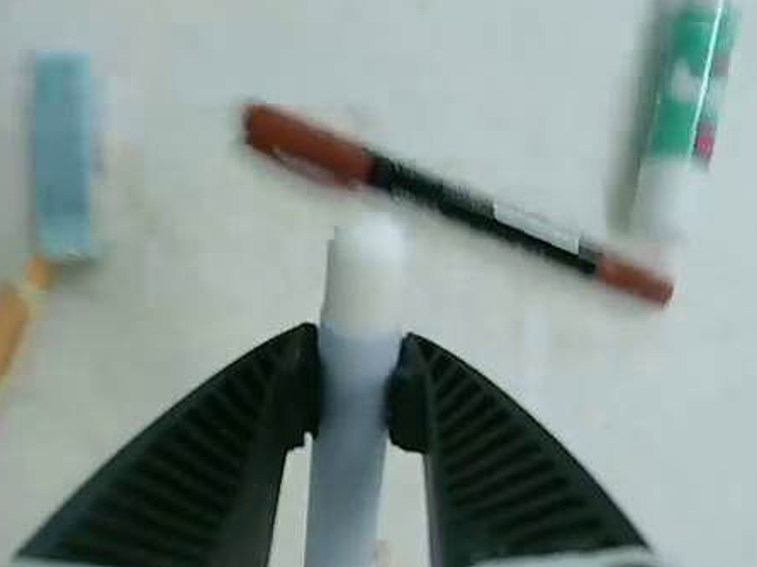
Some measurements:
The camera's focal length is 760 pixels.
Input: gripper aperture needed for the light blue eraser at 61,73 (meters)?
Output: 0.017 meters
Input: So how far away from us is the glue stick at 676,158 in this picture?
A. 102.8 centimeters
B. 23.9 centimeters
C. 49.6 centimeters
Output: B
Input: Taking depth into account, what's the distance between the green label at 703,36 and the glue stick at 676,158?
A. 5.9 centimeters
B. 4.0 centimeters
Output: B
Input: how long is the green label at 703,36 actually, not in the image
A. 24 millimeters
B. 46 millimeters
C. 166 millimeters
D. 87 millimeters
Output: B
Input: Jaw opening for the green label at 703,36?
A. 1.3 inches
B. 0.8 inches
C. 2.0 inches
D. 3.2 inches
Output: B
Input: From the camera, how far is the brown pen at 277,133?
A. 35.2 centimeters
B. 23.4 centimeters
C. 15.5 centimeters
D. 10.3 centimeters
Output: B
